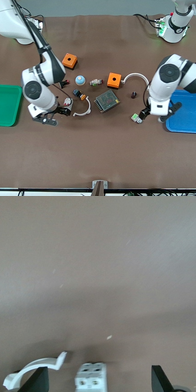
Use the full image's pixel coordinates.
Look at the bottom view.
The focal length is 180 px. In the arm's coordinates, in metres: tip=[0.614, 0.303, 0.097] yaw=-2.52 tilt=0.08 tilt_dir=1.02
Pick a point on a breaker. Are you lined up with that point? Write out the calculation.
Breaker: pixel (91, 389)
Going straight down, the gripper lands at: (108, 335)
Error right in the image ~ -0.020 m
Error up in the image ~ -0.061 m
Image right, in the arm's axes = (cos(yaw), sin(yaw)) = (cos(-2.52), sin(-2.52)) = (-0.813, -0.582)
Image up, in the arm's axes = (-sin(yaw), cos(yaw)) = (0.582, -0.813)
Move = error right * image right + error up * image up = -0.020 * (-0.813, -0.582) + (-0.061) * (0.582, -0.813) = (-0.019, 0.061) m
Goal = tip + move = (0.614, 0.303) + (-0.019, 0.061) = (0.595, 0.364) m
Distance to move = sqrt((-0.019)**2 + 0.061**2) = 0.064 m
Lined up (within 0.02 m)? 0.064 >= 0.02, so no
